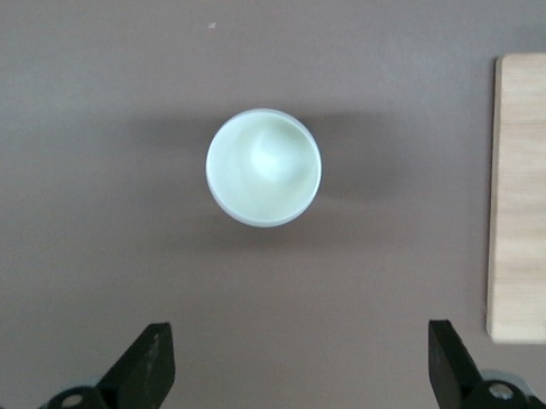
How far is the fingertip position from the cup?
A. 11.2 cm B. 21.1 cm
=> B.
